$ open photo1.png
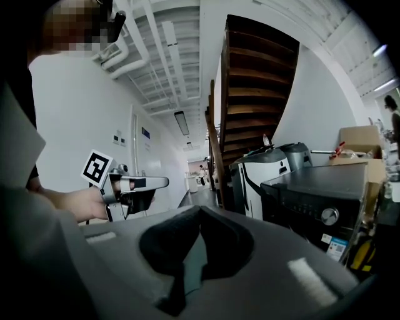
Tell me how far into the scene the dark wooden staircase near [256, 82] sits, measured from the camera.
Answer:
Looks like 1.04 m.
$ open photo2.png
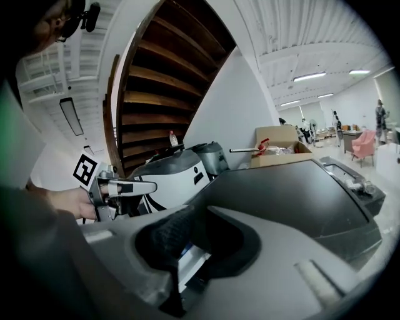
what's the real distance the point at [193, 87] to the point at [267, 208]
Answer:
1.75 m or so.
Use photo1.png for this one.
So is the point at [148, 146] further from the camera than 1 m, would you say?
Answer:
yes
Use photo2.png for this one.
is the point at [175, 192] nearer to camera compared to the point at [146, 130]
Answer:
yes
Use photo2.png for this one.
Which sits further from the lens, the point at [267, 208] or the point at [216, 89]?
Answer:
The more distant is the point at [216, 89].
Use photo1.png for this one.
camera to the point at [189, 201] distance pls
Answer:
Close to 3.04 m.
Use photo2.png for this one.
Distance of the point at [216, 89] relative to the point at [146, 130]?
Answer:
~1.34 m
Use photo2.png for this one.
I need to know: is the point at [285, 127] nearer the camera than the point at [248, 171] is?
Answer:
no
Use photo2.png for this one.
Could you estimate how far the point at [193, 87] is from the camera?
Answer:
The depth is 1.32 m.
